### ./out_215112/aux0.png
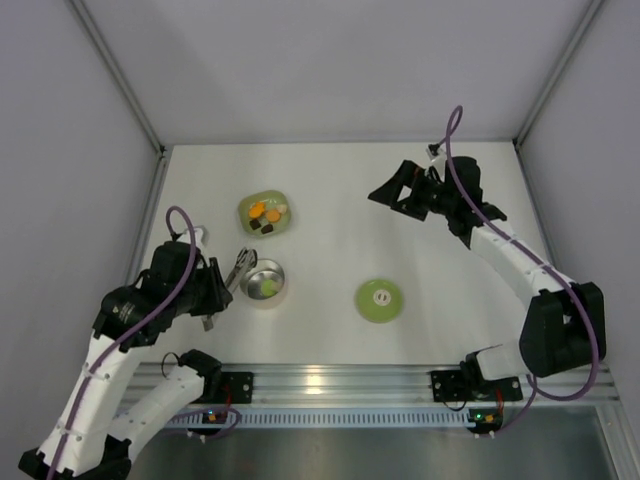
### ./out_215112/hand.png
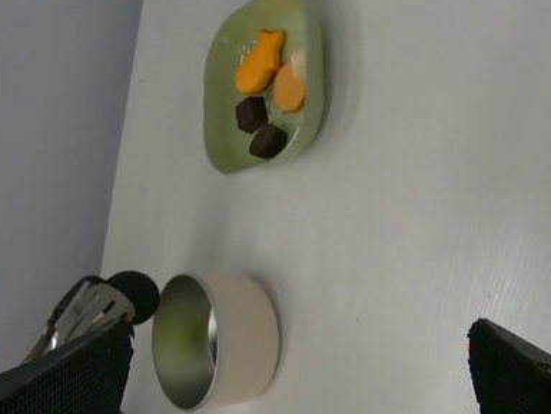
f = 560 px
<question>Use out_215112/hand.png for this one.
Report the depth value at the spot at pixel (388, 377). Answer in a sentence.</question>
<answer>It's 14.6 inches away.</answer>
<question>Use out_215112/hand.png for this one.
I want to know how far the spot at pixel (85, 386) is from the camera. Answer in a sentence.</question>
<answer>The camera is 4.8 inches from the spot at pixel (85, 386).</answer>
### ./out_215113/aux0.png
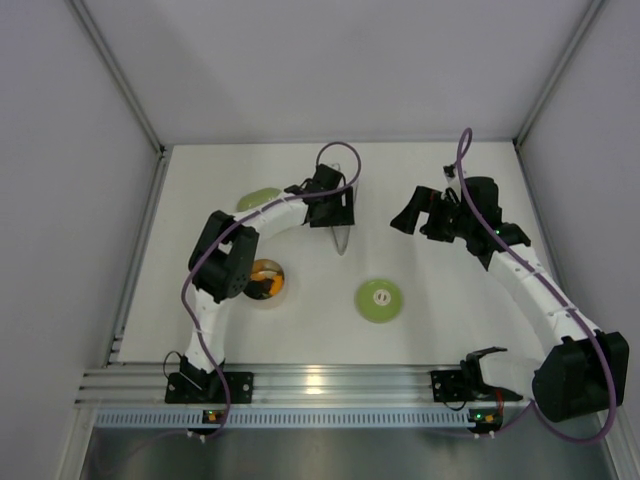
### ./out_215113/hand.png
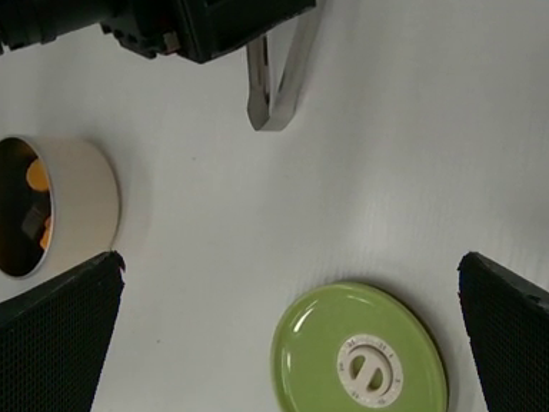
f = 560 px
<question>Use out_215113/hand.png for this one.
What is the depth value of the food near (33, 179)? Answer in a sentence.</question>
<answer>I'd say 19.0 inches.</answer>
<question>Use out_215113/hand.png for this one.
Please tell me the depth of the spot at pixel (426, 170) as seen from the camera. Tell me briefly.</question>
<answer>Maybe 12.3 inches.</answer>
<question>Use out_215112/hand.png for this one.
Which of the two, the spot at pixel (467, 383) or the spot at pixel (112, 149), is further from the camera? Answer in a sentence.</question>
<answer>The more distant is the spot at pixel (112, 149).</answer>
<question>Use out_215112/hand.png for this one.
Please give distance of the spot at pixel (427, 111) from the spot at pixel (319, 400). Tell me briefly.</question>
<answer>Looks like 9.0 inches.</answer>
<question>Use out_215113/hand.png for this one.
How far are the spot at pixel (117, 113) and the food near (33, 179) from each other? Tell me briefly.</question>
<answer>Roughly 3.7 inches in a straight line.</answer>
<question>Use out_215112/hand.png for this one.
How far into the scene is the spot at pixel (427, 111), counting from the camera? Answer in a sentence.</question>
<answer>The depth is 14.6 inches.</answer>
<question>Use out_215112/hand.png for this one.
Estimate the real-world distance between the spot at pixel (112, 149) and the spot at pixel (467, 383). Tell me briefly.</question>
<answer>Roughly 24.9 inches in a straight line.</answer>
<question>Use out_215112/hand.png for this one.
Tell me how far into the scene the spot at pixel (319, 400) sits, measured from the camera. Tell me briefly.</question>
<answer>16.6 inches.</answer>
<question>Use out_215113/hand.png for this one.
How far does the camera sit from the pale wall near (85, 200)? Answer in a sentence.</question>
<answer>The depth is 17.2 inches.</answer>
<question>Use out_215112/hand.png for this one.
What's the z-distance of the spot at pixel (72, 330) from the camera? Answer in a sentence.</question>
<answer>It's about 16.7 inches away.</answer>
